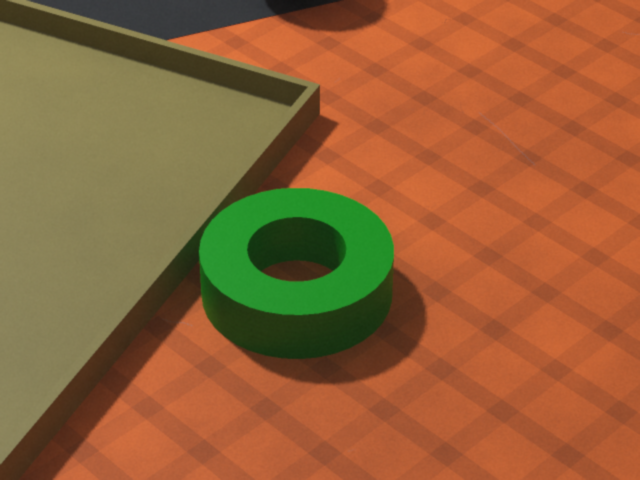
(1) From where this photo was taken, how far away is point (260, 479)? In inches, please. No need to be exact. Tell me briefly.
Solution: 20 inches or so.
(2) How far does point (297, 4) lie from the point of view of this shot? In inches, please. No need to be exact. Tell me briefly.
Solution: 28 inches from the camera.
(3) Range to point (147, 190)? In inches, please. No need to be exact. Tell me briefly.
Solution: About 24 inches.
(4) Measured from the camera, is point (179, 64) farther than point (37, 404)?
Solution: Yes.
(5) In this picture, how far from the camera is point (19, 55)? In inches, please. No need to be exact. Tell me briefly.
Solution: Maybe 27 inches.
(6) Checking: how far is point (297, 4) from point (147, 190)? In inches, please. No need to be exact. Answer in a sentence.
Solution: I get 5 inches.
(7) Determine the distance from point (77, 119) to point (260, 479). In inches, please. No need to be exact. Tell me briefly.
Solution: 7 inches
